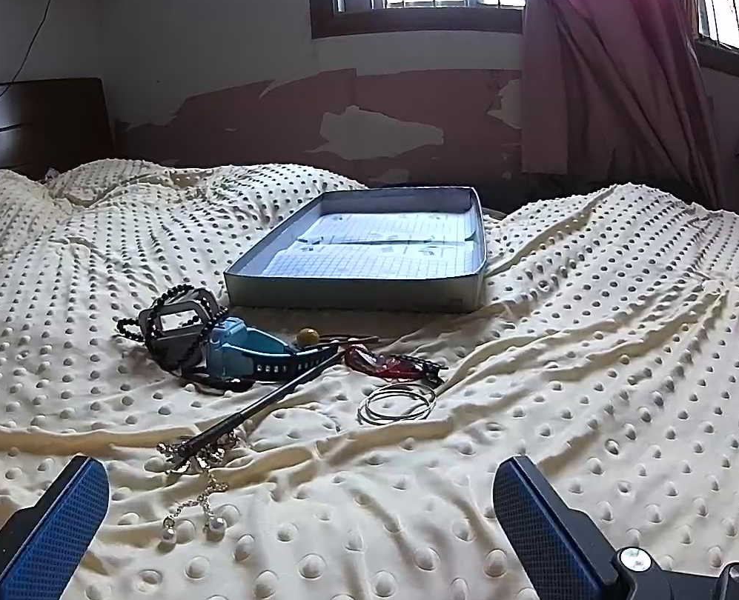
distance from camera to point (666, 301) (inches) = 14.6
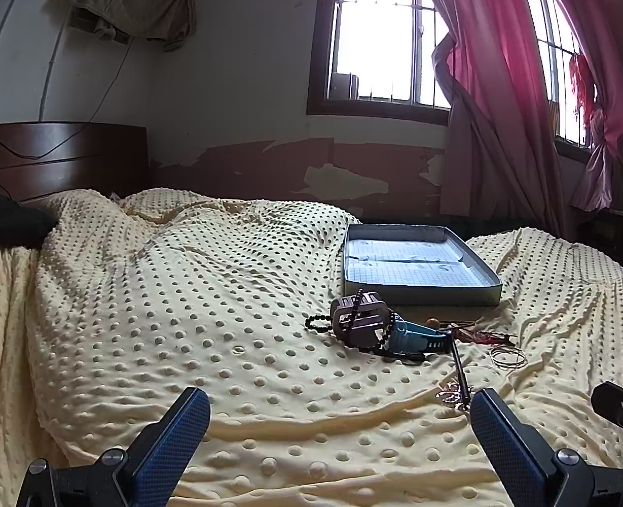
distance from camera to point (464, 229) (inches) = 47.5
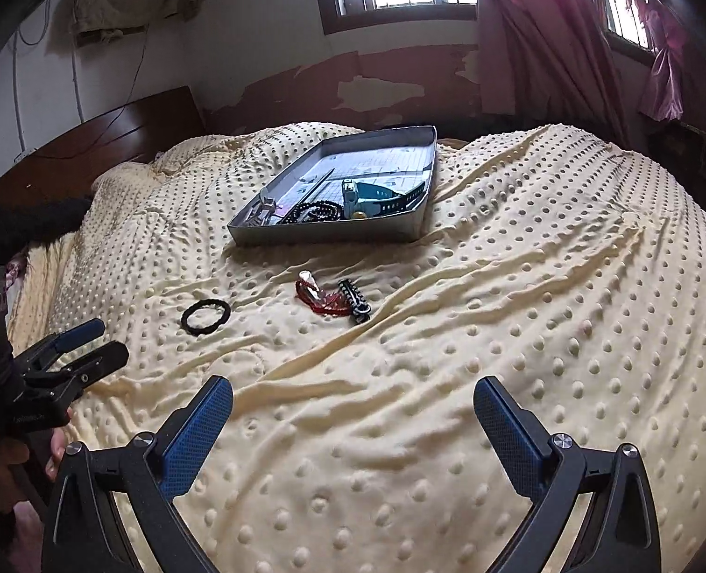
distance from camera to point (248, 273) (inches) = 12.1
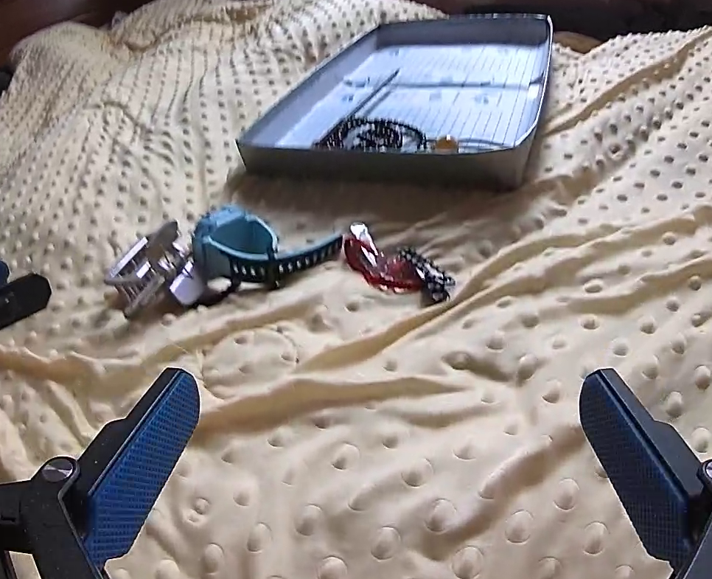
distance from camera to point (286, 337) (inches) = 9.4
